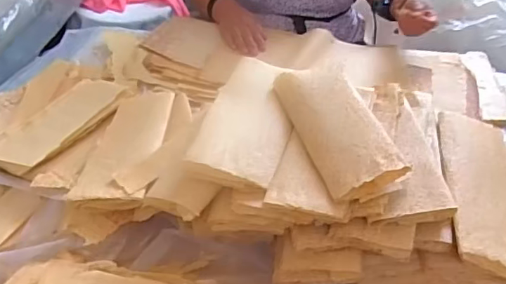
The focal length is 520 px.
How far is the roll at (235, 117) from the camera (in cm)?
78.8
